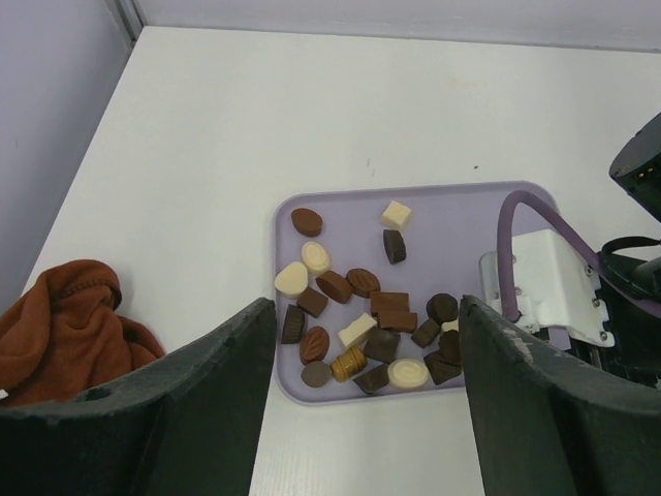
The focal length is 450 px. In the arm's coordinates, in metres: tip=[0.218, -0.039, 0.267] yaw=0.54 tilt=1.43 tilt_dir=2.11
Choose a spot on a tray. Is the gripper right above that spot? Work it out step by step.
Tray: pixel (448, 233)
Where the gripper would land: (358, 435)
Error right in the image: about 0.093 m
Error up in the image: about 0.200 m
Image right, in the arm's axes = (cos(yaw), sin(yaw)) = (cos(0.54), sin(0.54)) = (0.858, 0.514)
Image up, in the arm's axes = (-sin(yaw), cos(yaw)) = (-0.514, 0.858)
Move = error right * image right + error up * image up = 0.093 * (0.858, 0.514) + 0.200 * (-0.514, 0.858) = (-0.023, 0.219) m
New position = tip + move = (0.218, -0.039) + (-0.023, 0.219) = (0.195, 0.180) m
Length of the move = sqrt((-0.023)^2 + 0.219^2) = 0.220 m
Lined up (within 0.02 m)? 0.220 >= 0.02, so no
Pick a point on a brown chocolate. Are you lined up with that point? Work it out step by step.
Brown chocolate: pixel (315, 341)
Where the gripper would land: (358, 435)
Error right in the image: about -0.039 m
Error up in the image: about 0.075 m
Image right, in the arm's axes = (cos(yaw), sin(yaw)) = (cos(0.54), sin(0.54)) = (0.858, 0.514)
Image up, in the arm's axes = (-sin(yaw), cos(yaw)) = (-0.514, 0.858)
Move = error right * image right + error up * image up = -0.039 * (0.858, 0.514) + 0.075 * (-0.514, 0.858) = (-0.072, 0.044) m
New position = tip + move = (0.218, -0.039) + (-0.072, 0.044) = (0.146, 0.005) m
Length of the move = sqrt((-0.072)^2 + 0.044^2) = 0.084 m
Lined up (within 0.02 m)? 0.084 >= 0.02, so no
